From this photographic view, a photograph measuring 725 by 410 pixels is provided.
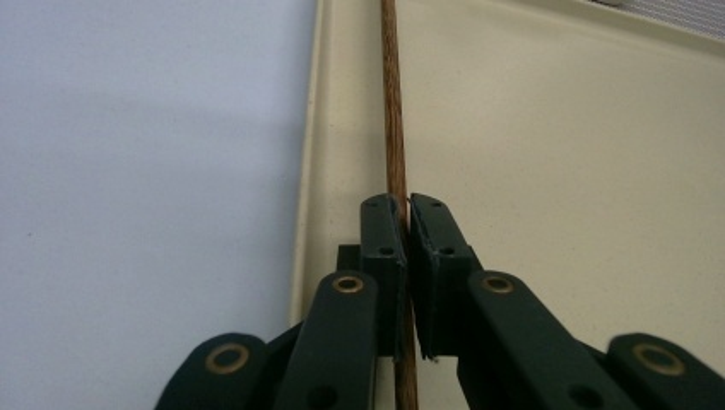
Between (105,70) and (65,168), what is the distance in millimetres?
43

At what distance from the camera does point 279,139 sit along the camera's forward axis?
5.25 inches

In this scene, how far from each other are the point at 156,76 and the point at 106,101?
0.78 inches

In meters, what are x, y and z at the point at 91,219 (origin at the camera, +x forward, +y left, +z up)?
(0.102, 0.075, -0.004)

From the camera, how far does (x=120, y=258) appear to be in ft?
0.324

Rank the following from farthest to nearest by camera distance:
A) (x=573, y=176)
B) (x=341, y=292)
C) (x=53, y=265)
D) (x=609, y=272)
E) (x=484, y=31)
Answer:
(x=484, y=31), (x=573, y=176), (x=609, y=272), (x=53, y=265), (x=341, y=292)

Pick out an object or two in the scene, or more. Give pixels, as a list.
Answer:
- chopstick [390,103]

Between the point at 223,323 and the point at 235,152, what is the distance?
57 millimetres

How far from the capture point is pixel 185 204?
11.1cm

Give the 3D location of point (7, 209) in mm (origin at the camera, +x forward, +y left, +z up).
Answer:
(98, 95, -1)

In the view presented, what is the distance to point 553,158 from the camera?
16.7cm

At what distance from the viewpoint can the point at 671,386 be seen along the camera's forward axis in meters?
0.049

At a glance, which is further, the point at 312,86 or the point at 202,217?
the point at 312,86

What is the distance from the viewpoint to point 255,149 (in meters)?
0.128

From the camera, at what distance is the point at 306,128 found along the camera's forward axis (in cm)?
12.3

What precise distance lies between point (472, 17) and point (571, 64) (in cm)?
6.4

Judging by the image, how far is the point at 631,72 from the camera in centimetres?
22.8

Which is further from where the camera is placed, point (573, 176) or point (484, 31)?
point (484, 31)
